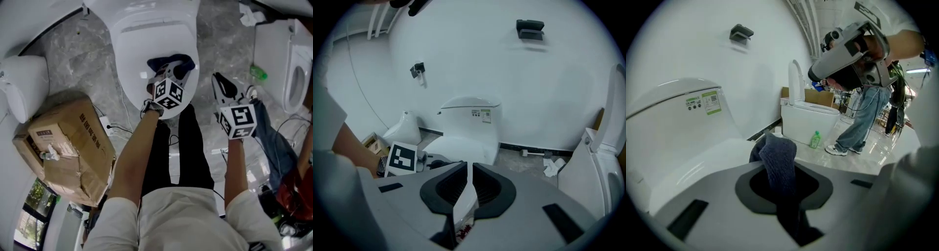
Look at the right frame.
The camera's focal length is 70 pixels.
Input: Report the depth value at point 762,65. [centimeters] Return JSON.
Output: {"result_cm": 67.3}
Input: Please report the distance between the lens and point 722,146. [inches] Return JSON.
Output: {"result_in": 6.2}
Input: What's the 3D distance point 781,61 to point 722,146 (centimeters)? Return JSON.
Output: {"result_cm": 132.3}
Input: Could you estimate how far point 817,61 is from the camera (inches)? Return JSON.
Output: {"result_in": 2.9}
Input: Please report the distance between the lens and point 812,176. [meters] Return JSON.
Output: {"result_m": 0.061}
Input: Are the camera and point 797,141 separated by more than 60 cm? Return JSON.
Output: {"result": true}
